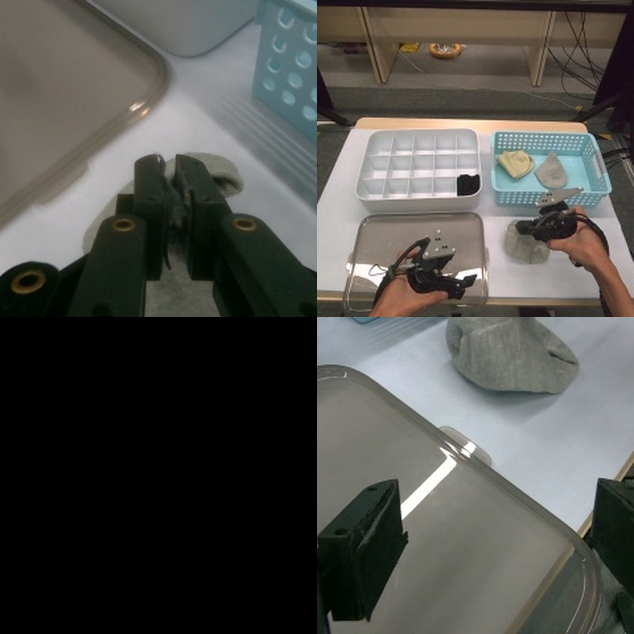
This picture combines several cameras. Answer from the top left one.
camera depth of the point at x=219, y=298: 2.9 in
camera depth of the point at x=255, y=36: 9.0 in
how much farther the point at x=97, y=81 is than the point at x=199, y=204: 5.9 in
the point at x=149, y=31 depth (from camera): 8.8 in
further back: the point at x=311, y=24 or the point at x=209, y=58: the point at x=209, y=58
